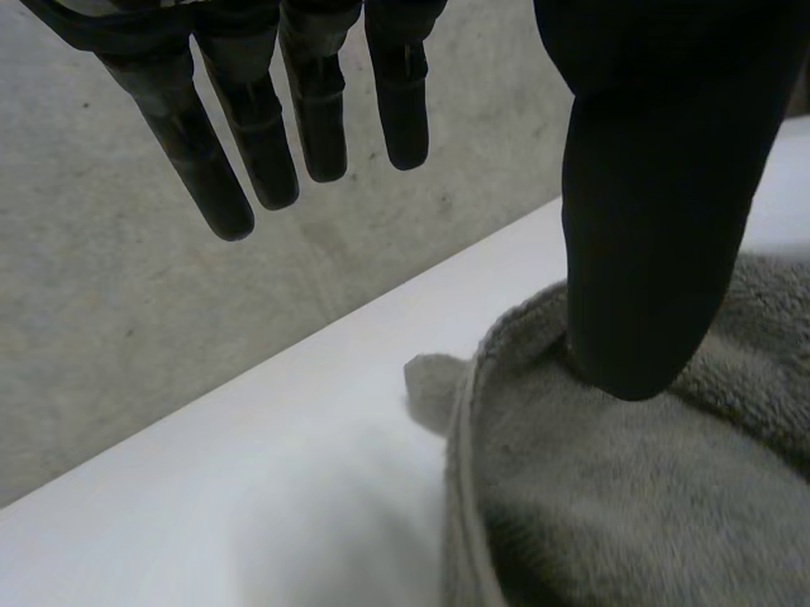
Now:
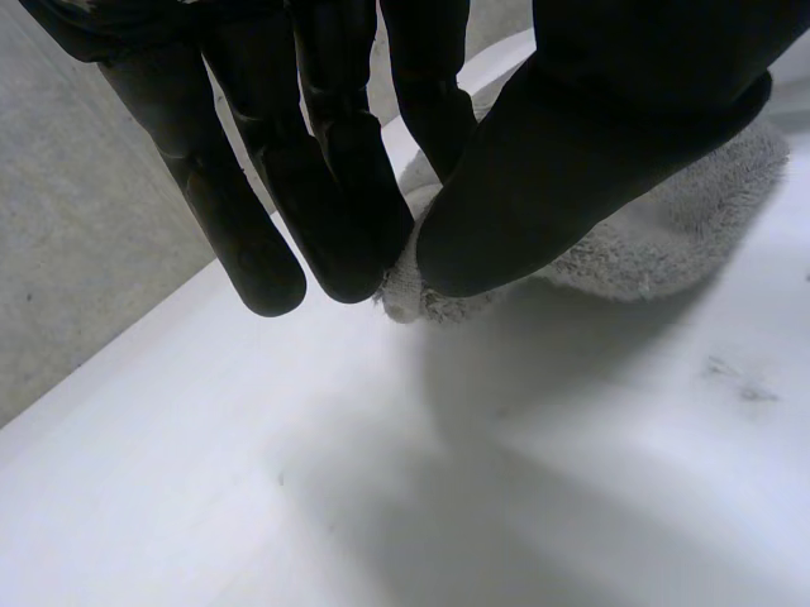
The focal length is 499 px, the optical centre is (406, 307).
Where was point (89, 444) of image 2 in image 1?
[166, 554]
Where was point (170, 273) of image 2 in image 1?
[279, 332]
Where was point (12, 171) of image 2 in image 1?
[151, 196]
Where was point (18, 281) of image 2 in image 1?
[124, 313]
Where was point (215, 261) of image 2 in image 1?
[330, 327]
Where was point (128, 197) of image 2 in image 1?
[257, 243]
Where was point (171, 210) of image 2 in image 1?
[297, 264]
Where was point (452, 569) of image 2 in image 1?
out of view
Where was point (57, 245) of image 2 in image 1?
[173, 282]
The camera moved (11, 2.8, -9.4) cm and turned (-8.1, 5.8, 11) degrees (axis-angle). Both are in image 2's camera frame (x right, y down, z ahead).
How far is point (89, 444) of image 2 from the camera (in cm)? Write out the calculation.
In image 1: (166, 554)
Lens distortion: small
Without the rotation = (166, 554) rotated by (8.1, -5.8, -11) degrees = (164, 526)
Shift in y = 526 - 444 = 82 px
Pixels from centre = 526 - 307 = 219 px
Depth = (focal length * move down - pixels from centre * move ahead) / shift = (499 * 2.8 - 219 * (-9.4)) / 82 = (1397.2 - (-2058.6)) / 82 = 3455.8 / 82 = 42.1 cm
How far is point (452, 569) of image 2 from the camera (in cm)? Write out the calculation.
In image 1: out of view, so can't triangulate
Depth by eye ≈ 17.3 cm
